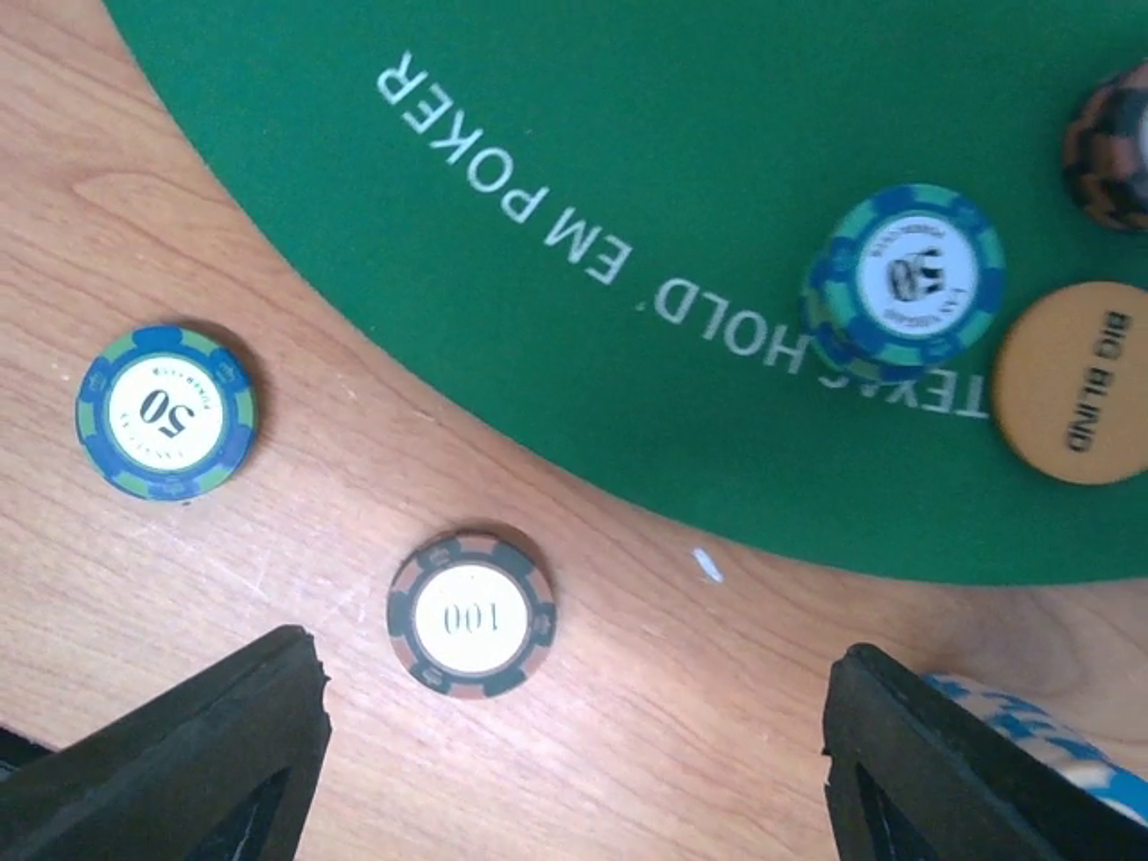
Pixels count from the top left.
To grasp the blue disc at pixel (165, 402), the gripper must open about 4.1 cm.
The camera sees the blue disc at pixel (165, 402) at a depth of 16.0 cm.
